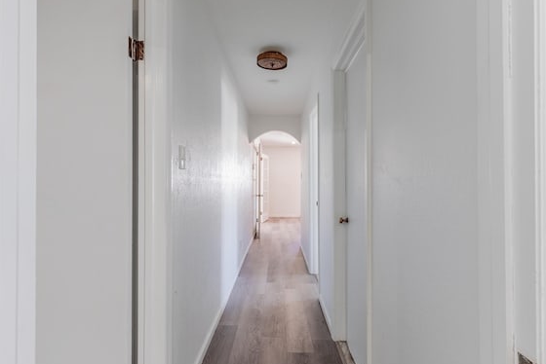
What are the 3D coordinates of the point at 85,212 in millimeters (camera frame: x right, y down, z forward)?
(-775, 127, 1377)

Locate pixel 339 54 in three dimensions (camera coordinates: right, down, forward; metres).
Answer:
(0.45, -0.85, 2.19)

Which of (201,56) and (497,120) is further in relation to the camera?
(201,56)

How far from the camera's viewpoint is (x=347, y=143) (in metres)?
2.31

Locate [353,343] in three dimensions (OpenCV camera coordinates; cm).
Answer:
(52, 105, 213)

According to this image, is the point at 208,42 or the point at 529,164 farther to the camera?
the point at 208,42

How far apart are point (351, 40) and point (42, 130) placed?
1.64m

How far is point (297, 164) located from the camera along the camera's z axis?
10.0m

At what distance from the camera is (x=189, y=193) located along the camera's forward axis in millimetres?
1847

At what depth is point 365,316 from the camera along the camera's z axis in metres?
1.82

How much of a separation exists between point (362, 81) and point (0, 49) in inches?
68.7

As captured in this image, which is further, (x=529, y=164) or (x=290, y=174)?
(x=290, y=174)

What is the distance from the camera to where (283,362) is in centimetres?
212

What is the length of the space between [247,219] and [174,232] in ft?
12.5

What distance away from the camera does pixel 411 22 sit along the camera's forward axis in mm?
1028

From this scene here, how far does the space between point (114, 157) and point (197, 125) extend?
74 centimetres

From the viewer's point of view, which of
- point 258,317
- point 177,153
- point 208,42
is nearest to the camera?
point 177,153

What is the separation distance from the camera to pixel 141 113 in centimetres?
144

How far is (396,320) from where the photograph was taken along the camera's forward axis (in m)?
1.19

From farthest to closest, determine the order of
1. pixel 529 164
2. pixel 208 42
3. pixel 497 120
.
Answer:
pixel 208 42
pixel 497 120
pixel 529 164

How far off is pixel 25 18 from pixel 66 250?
3.47 feet

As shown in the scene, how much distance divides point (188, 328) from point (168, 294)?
1.65 feet

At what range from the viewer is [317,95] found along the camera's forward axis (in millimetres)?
3312
